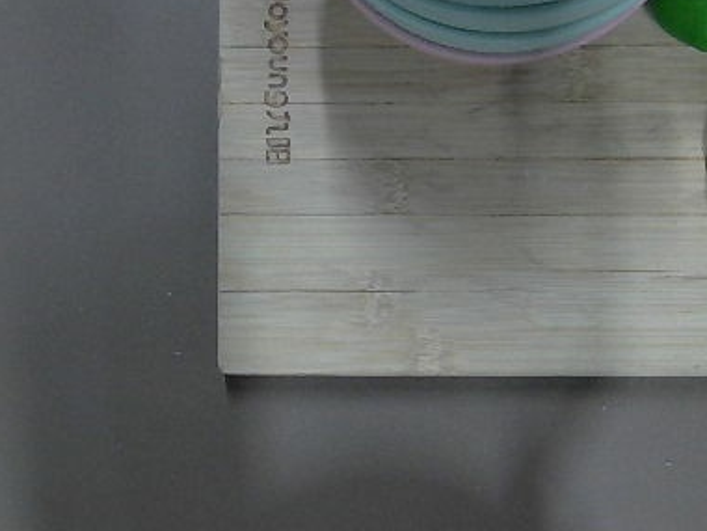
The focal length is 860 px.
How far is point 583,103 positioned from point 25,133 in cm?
23.1

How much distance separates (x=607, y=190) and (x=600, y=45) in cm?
5.9

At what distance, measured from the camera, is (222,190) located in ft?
1.144

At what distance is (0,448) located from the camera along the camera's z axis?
35.8 cm

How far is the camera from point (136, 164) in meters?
0.358

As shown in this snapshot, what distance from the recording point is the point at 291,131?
348 mm

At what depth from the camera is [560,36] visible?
0.265 meters

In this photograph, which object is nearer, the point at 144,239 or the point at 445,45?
the point at 445,45

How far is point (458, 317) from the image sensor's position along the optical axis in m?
0.346

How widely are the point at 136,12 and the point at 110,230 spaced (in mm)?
92

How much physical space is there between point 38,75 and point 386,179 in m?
0.153

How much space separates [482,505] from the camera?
354 millimetres

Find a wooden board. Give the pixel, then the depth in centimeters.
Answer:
(499,245), 34.6 centimeters

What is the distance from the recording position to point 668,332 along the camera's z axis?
34.4 centimetres

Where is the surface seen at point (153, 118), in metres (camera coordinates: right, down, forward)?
(-0.084, -0.062, 0.359)

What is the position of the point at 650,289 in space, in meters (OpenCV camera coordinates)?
(0.119, 0.010, 0.345)
